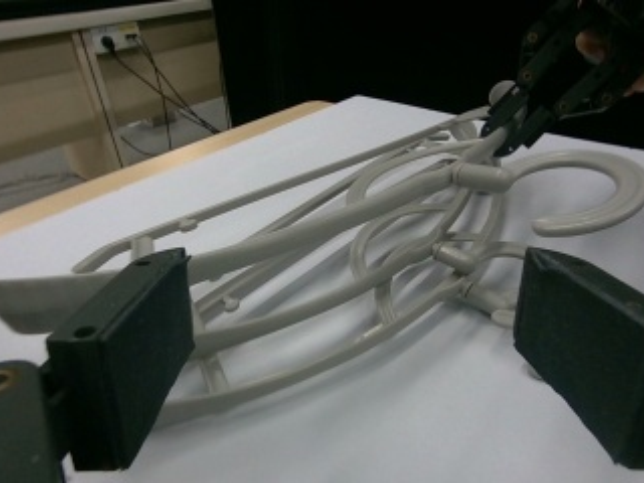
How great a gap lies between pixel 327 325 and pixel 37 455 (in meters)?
0.23

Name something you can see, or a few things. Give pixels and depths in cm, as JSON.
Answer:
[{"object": "white counter", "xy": [377, 423], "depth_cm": 21.9}]

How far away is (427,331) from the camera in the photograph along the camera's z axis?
0.881ft

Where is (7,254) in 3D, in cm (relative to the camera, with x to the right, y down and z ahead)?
(-26.0, 1.1, 35.7)

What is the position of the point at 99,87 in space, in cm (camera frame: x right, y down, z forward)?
(-76.1, -52.7, 148.4)

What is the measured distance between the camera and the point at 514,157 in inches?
17.83

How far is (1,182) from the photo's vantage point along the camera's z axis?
203.1 centimetres

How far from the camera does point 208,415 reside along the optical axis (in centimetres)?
22.4

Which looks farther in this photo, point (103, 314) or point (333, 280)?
point (333, 280)

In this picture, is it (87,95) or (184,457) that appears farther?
(87,95)

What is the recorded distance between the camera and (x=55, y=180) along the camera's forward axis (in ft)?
6.54

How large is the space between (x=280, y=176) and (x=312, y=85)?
1.04 meters

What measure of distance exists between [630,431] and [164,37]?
1.78m

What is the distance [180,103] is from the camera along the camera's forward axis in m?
1.69

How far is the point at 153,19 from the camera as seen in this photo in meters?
1.51

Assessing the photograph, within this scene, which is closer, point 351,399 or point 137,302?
point 137,302

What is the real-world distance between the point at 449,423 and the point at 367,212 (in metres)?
0.11

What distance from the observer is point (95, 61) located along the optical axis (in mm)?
1446
